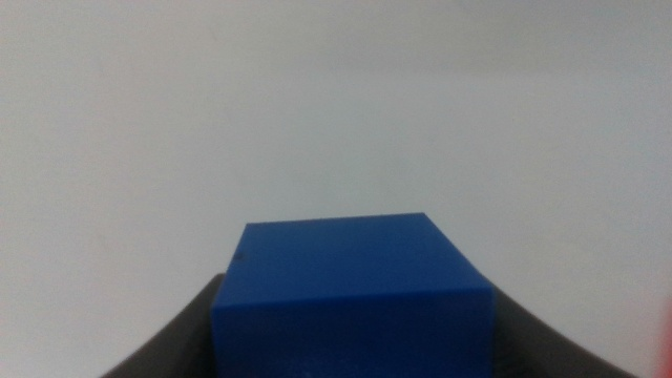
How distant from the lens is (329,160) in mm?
222

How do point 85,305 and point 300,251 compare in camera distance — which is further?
point 85,305

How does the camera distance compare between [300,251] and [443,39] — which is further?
[443,39]

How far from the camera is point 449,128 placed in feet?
0.738

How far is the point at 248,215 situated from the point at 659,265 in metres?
0.212

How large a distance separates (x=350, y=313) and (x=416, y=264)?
0.030m

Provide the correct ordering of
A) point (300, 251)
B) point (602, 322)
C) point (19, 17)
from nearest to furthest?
1. point (300, 251)
2. point (19, 17)
3. point (602, 322)

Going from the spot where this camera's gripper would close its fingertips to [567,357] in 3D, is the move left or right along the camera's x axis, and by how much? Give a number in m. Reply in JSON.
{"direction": "right", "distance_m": 0.033}

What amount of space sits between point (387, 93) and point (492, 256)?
3.74 inches

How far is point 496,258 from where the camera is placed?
0.771ft

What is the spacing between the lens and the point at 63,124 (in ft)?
0.686

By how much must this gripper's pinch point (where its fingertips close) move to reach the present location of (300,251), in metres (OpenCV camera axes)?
(-0.014, -0.014, 0.011)

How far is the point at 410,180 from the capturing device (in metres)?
0.227

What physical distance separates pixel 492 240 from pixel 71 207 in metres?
0.197

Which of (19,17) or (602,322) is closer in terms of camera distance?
(19,17)

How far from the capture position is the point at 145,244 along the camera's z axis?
220 millimetres

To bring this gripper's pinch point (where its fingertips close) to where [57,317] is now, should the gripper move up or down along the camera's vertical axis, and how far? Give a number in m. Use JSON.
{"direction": "down", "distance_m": 0.028}

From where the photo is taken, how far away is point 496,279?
0.236 m

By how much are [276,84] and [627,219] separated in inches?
7.22

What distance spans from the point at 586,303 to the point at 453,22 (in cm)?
15.4

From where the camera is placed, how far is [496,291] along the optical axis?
10.3 centimetres

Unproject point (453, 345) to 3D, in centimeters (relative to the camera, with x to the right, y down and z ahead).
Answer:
(2.5, 3.3, 10.2)

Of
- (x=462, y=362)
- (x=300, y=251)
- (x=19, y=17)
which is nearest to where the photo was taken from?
(x=462, y=362)

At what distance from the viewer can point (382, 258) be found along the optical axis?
0.125m

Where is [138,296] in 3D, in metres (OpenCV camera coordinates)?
(-0.092, 0.050, 0.223)

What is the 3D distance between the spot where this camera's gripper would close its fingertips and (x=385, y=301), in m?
0.022

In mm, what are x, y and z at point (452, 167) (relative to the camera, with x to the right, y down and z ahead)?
(56, -10, 227)
